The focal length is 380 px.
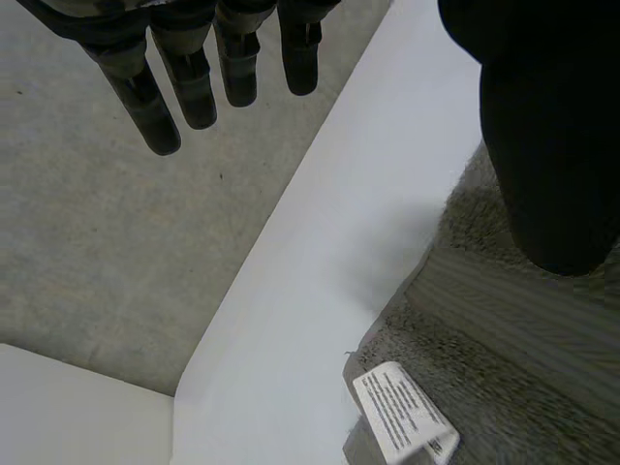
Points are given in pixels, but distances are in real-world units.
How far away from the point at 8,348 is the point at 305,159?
50.7cm

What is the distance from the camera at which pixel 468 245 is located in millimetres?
205

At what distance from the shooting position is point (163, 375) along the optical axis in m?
0.62

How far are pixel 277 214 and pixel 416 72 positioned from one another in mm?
287

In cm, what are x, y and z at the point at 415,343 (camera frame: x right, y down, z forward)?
(5.4, 5.6, 19.9)

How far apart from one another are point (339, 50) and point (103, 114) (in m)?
0.37

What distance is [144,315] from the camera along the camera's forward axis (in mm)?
596

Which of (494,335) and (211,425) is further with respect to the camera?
(211,425)

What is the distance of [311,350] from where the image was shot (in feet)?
0.99

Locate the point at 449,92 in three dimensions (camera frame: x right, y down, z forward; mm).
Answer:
(114, -119, 314)

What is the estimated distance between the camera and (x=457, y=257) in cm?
20.7

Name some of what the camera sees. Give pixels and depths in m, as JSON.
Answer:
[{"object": "white care label", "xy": [402, 416], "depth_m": 0.157}]

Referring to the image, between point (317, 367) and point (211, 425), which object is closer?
point (317, 367)

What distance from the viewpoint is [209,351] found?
0.55 metres

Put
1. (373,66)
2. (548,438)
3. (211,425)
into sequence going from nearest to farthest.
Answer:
1. (548,438)
2. (211,425)
3. (373,66)

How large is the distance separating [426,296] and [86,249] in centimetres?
52.0

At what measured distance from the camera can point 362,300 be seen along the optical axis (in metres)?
0.27

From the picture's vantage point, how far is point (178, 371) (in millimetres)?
627
